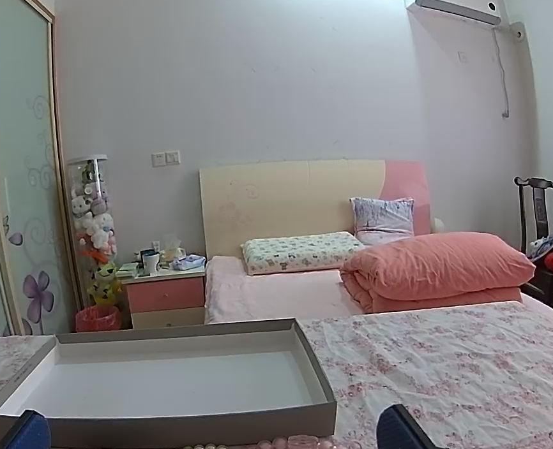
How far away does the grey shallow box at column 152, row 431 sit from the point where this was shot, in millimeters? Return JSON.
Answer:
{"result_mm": 271}
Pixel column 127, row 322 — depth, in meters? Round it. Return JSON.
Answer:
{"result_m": 2.13}
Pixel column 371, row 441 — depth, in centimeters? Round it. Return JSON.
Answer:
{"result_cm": 29}
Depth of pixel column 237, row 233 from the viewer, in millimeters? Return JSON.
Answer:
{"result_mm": 2377}
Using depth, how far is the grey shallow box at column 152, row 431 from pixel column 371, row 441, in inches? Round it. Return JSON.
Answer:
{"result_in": 7}
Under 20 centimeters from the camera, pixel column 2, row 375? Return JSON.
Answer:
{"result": false}
